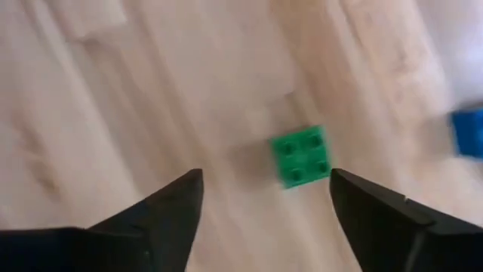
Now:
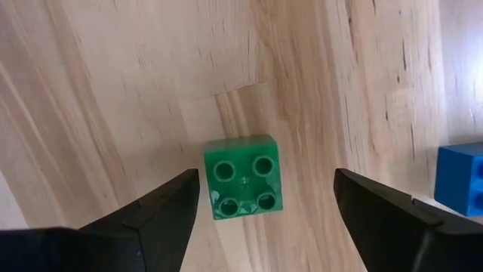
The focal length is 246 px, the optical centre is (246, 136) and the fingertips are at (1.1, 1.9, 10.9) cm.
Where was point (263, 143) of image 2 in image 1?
[310, 130]
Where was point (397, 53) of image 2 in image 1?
[394, 50]
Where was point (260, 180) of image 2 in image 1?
[314, 153]
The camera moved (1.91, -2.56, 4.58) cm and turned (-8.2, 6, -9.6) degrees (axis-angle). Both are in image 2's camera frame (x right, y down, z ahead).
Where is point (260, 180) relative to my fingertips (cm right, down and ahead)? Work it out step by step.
In image 1: (314, 153)
Lens distortion: small
Corrected for the turn = (314, 153) rotated by (8.2, -6, 9.6) degrees = (286, 127)
Disparity in y = 127 - 180 = -53 px
Pixels from centre = 127 - 136 = -9 px
Depth = (focal length × move down - pixels from centre × move ahead) / disparity = (246 × (-2.56) - (-9) × 4.58) / (-53) = (-629.76 - (-41.22)) / (-53) = -588.54 / (-53) = 11.1 cm
Right of the camera = (x - centre x) × depth / focal length = (260 - 246) × 11.1 / 246 = 0.6 cm
Down from the camera = (y - centre y) × depth / focal length = (180 - 136) × 11.1 / 246 = 2.0 cm
From the fingertips = (right, down, depth) - fingertips = (0.6, 2.0, 11.1) - (1.1, 1.9, 10.9) = (-0.5, 0.1, 0.2) cm
Would closing now pinch that exact spot? yes
